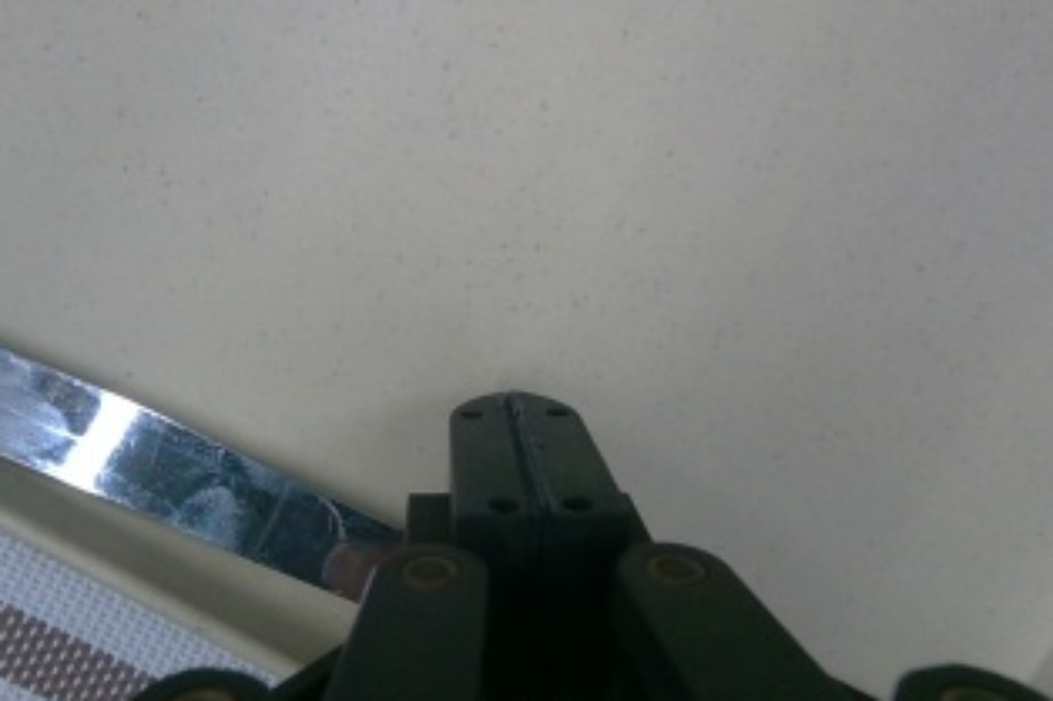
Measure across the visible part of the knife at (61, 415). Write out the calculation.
Real span ≈ 1.6 cm
Opposite edges: (39, 469), (76, 380)
Span in the image = √((76 − 39)² + (469 − 380)²) = 96 px
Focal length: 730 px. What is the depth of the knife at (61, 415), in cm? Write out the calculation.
Depth = focal length × real span / span in the image = 730 × 1.6 / 96 = 12.2 cm
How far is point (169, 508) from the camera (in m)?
0.12
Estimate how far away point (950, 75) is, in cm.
11.5
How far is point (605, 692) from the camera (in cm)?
7.7
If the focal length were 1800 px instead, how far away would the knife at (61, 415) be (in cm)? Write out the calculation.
Depth = focal length × real span / span in the image = 1800 × 1.6 / 96 = 30.0 cm
